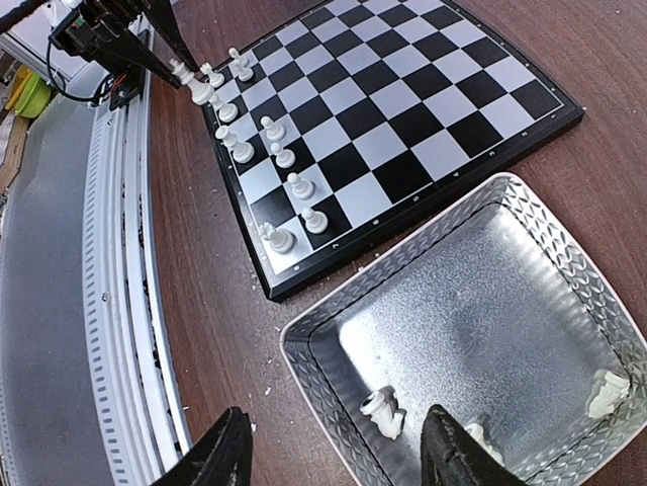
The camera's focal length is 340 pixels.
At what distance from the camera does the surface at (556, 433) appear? roughly 0.160 meters
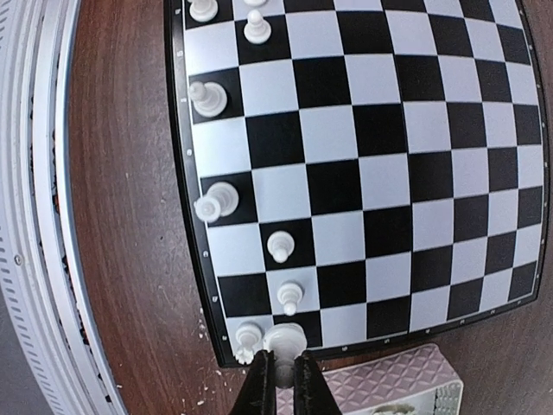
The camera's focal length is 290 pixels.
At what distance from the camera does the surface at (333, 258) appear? roughly 0.177 meters
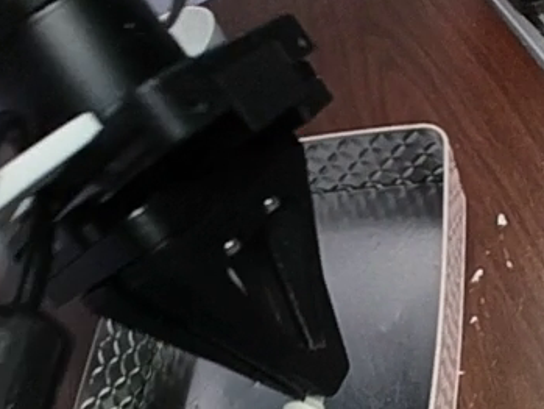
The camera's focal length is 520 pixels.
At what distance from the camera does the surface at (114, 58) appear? roughly 0.117 meters
